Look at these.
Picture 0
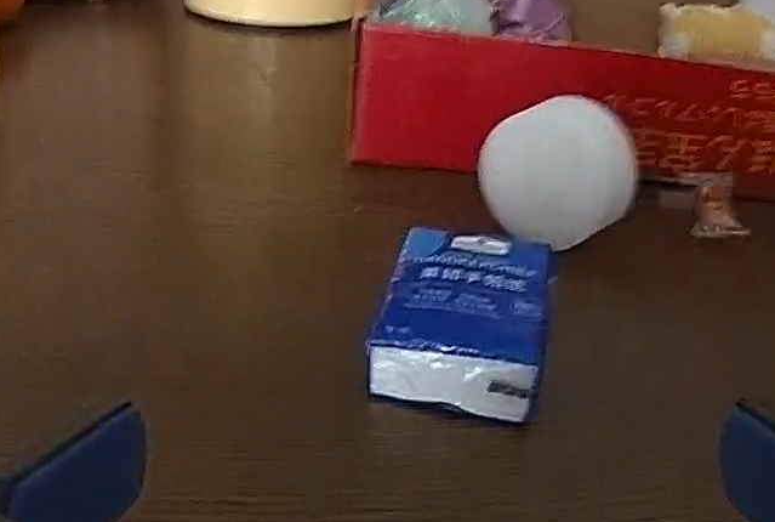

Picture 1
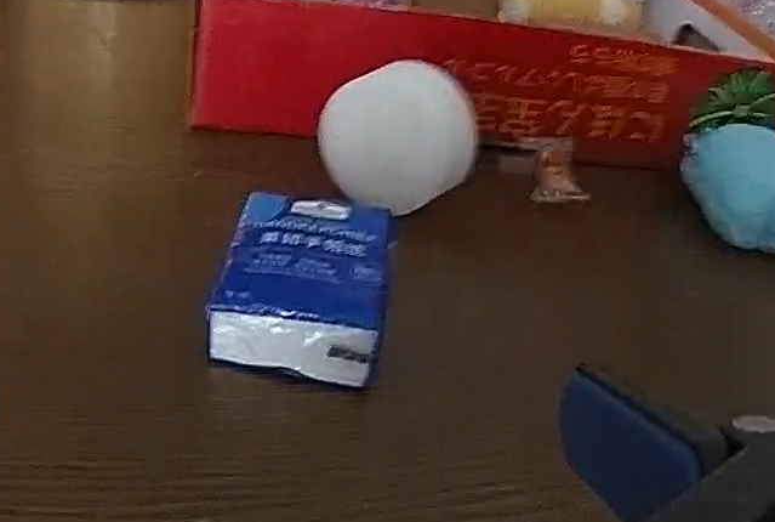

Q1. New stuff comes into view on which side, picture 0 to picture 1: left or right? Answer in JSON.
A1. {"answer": "right"}

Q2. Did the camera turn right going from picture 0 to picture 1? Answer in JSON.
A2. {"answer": "yes"}

